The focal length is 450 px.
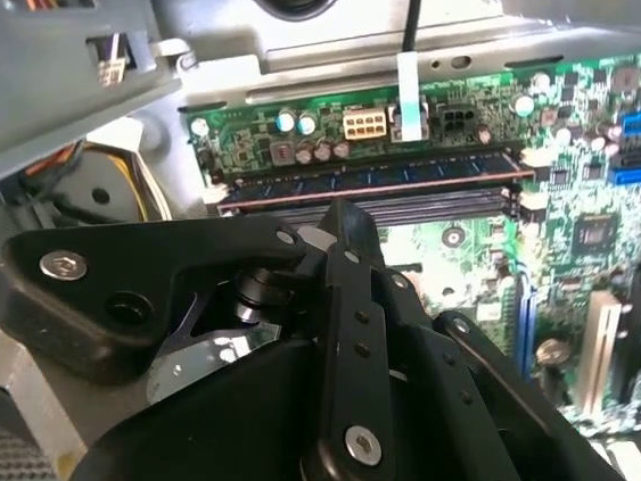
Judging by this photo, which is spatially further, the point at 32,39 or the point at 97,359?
the point at 32,39

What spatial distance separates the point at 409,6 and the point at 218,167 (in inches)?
4.55

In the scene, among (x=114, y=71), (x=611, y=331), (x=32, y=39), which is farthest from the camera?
(x=611, y=331)

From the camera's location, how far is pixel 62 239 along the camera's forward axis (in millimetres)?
75

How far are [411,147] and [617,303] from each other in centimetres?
13.9

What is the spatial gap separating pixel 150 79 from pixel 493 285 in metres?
0.200

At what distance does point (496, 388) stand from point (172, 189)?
0.652 ft

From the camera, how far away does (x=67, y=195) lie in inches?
9.99

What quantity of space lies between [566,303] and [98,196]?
0.883 feet

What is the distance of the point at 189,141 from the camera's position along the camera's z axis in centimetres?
23.3

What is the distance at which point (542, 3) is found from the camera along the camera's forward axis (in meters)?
0.150

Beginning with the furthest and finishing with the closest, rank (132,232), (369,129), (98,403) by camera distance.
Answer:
1. (369,129)
2. (132,232)
3. (98,403)

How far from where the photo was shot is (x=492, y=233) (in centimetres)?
23.3

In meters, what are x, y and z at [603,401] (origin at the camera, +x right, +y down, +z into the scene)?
(0.182, 0.104, 0.282)

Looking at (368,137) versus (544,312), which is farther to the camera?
(544,312)

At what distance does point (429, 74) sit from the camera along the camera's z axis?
206 millimetres

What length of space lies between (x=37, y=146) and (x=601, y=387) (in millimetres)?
303

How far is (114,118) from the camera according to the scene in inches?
5.95

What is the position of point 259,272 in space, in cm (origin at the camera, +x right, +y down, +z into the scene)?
(-1.4, 0.7, 10.3)

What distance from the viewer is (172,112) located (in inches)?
8.91

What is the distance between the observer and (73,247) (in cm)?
7.5

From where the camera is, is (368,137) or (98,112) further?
(368,137)

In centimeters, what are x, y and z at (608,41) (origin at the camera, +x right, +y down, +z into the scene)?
(12.8, -8.9, 19.4)
